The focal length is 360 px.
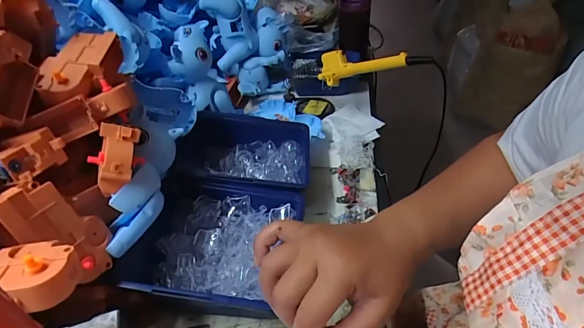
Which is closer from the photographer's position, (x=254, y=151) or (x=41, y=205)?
(x=41, y=205)

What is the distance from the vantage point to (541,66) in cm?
142.6

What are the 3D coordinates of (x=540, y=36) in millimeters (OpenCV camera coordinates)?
(948, -486, 1377)

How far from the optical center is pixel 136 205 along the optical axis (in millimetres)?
320

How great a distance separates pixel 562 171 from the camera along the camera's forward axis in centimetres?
20.7

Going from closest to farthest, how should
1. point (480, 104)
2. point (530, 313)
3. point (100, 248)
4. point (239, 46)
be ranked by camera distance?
point (530, 313) < point (100, 248) < point (239, 46) < point (480, 104)

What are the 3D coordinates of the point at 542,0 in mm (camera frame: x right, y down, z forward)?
(1025, -671, 1480)

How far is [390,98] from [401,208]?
1311mm

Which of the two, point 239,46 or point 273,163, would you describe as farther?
point 239,46

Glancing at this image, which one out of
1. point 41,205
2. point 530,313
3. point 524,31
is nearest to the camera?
point 530,313

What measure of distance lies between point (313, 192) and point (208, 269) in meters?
0.182

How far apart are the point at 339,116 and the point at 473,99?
4.498 ft

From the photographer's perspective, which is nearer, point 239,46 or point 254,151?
point 254,151

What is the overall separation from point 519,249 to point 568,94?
11.9 cm

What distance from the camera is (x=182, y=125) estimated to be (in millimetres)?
468

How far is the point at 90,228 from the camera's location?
30.2cm

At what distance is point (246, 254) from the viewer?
37.7cm

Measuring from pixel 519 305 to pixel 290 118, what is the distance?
1.502 ft

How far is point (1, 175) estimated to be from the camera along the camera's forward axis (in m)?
0.275

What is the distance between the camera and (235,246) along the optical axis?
0.383 metres

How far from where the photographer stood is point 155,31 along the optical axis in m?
0.584

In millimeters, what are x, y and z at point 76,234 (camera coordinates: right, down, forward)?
(-172, 56, 288)

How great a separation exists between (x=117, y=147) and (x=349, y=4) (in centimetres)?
54.2
